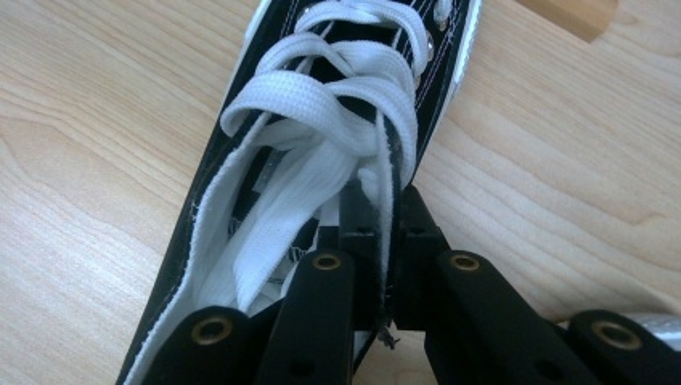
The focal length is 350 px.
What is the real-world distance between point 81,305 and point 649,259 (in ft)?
0.833

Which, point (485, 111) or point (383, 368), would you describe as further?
point (485, 111)

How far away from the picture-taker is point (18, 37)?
15.7 cm

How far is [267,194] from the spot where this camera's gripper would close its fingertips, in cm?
3.3

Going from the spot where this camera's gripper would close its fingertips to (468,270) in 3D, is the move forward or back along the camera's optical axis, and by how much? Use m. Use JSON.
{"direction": "back", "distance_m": 0.043}

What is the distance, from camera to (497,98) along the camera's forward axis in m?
0.175

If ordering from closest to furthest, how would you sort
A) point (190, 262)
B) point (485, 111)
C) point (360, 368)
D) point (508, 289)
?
point (508, 289)
point (190, 262)
point (360, 368)
point (485, 111)

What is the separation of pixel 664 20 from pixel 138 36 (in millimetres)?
278

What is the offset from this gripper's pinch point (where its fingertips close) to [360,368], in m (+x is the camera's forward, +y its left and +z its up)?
(0.031, 0.000, -0.066)

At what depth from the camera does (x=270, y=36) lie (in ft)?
0.432

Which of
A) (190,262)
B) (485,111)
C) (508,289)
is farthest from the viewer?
(485,111)

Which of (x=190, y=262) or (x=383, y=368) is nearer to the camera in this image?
(x=190, y=262)

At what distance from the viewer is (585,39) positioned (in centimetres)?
18.5

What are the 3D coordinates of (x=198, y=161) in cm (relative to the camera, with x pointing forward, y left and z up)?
(15.4, 6.3, 1.4)

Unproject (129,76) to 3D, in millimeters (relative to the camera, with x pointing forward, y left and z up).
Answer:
(159, 96, 53)

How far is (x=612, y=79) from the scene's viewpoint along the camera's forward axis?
7.22 inches

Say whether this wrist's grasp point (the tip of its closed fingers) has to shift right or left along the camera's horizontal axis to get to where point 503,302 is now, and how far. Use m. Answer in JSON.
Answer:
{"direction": "right", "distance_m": 0.020}

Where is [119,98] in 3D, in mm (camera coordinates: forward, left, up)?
(156, 99, 42)

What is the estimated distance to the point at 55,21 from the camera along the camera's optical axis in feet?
0.527

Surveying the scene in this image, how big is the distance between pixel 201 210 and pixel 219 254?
0.078 feet

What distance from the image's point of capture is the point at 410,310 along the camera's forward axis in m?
0.079

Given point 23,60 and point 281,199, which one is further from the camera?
point 23,60

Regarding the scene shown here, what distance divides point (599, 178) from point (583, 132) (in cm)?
2.5

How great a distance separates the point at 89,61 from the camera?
15.8cm

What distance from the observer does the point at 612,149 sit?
0.576ft

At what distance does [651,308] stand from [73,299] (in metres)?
0.253

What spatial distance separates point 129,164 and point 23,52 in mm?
72
